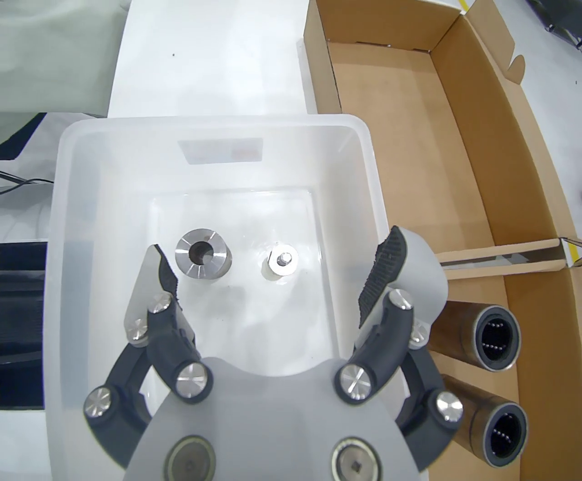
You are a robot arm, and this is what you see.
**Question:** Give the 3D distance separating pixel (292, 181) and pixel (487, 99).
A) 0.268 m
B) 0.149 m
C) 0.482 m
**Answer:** A)

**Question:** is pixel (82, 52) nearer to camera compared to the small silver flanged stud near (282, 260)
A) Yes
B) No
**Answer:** B)

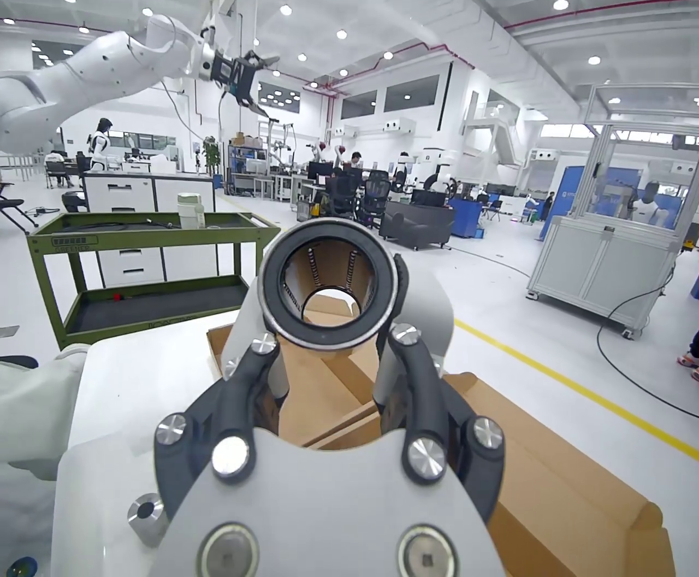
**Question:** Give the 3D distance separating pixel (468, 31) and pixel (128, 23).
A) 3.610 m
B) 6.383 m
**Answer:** B)

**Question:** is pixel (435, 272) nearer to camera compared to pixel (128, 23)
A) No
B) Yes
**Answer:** B)

